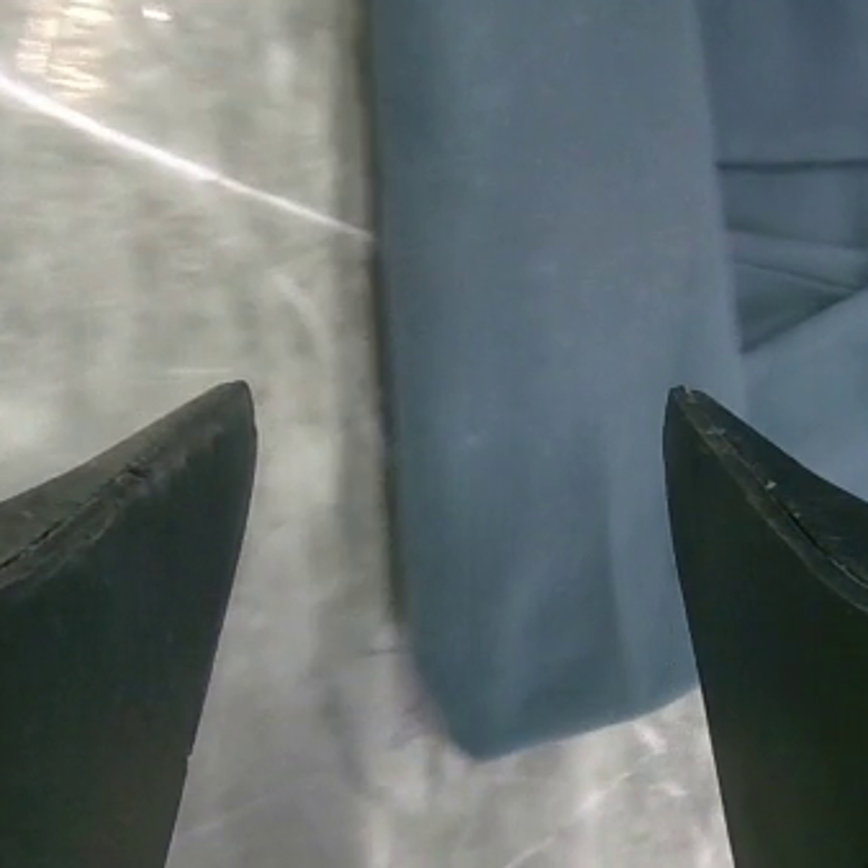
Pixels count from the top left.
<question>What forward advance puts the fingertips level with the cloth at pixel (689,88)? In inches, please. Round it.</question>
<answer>about 3 in</answer>
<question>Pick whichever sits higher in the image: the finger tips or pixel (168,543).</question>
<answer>the finger tips</answer>
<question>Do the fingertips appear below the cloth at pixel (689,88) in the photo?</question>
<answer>yes</answer>
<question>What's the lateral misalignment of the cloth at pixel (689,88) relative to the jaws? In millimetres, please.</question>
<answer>right: 45 mm</answer>
